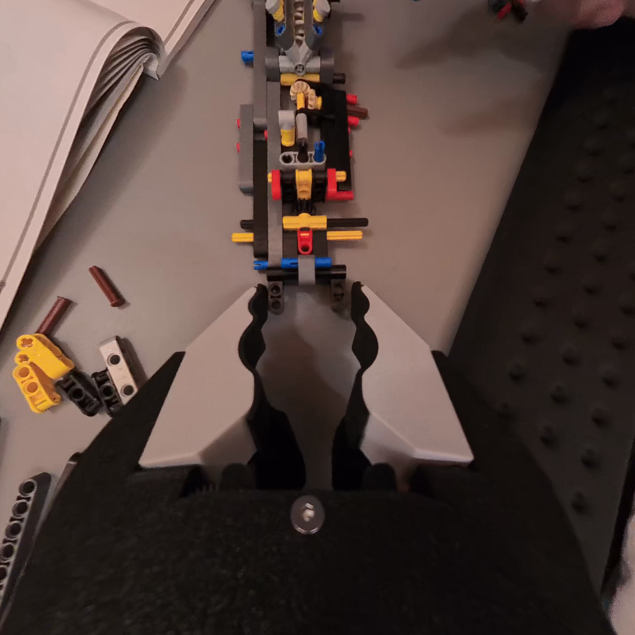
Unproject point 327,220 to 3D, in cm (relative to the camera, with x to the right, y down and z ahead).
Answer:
(0.5, -5.4, 15.4)

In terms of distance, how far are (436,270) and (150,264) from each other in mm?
163

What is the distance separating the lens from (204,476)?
0.202 feet

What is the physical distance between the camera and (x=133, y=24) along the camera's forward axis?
14.1cm

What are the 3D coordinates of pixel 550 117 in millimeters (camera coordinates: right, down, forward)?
(152, -132, 187)

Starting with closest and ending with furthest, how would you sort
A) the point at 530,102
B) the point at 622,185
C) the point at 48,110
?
the point at 48,110, the point at 622,185, the point at 530,102

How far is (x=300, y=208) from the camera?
15.3 centimetres

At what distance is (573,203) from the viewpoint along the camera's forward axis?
16.6cm

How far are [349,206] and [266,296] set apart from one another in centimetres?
7.8

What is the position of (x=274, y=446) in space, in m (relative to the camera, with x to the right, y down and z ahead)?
(-0.022, 0.065, 0.139)

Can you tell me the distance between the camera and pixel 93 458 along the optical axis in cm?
6.0

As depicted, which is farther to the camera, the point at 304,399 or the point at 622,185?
the point at 622,185

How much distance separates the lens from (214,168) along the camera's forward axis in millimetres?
162

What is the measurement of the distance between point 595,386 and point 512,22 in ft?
0.874

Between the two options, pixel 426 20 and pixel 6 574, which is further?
pixel 426 20

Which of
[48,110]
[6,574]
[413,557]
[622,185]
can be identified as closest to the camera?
[413,557]

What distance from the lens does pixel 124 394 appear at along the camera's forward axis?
0.421ft

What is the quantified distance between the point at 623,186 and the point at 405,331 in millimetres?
187

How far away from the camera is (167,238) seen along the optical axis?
0.151m

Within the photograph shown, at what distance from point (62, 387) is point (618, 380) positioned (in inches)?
10.84

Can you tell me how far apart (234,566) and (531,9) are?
37.1cm

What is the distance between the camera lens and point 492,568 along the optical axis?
4.4cm
